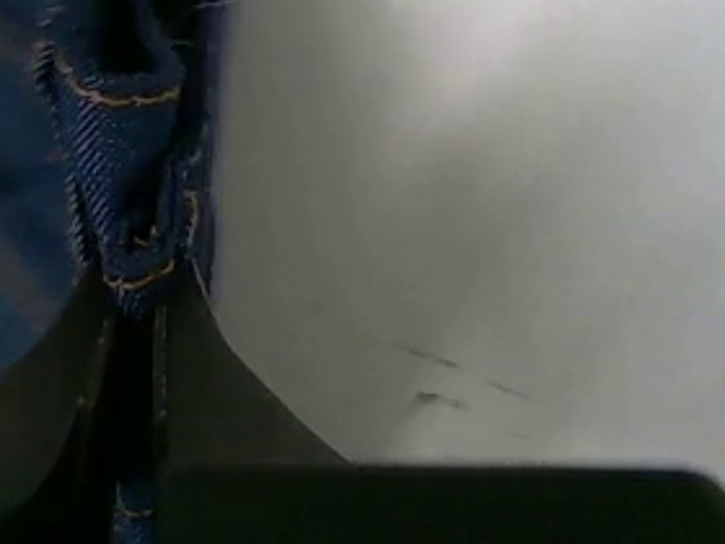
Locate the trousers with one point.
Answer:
[110, 47]

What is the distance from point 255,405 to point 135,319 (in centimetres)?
2.8

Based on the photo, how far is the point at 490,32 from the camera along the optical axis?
10.26 inches

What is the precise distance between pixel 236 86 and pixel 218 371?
7.17 inches

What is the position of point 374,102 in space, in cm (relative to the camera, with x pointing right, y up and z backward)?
(0.3, 4.4, -26.7)

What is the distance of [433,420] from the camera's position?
276 mm

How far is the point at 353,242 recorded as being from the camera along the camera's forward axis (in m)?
0.273

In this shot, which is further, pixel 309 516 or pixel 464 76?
pixel 464 76

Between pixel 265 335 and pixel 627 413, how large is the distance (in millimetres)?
93

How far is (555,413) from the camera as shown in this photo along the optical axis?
271 millimetres

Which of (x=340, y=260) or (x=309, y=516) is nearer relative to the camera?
(x=309, y=516)

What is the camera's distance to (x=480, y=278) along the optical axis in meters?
0.269

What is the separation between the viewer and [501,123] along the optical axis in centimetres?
26.3

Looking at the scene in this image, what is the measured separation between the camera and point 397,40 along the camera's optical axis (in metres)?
0.264

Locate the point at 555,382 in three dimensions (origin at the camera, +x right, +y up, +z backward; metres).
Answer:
(0.047, -0.027, -0.270)

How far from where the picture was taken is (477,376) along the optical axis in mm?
273

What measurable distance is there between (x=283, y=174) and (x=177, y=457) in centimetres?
19.9

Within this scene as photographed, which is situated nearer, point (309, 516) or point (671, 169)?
point (309, 516)
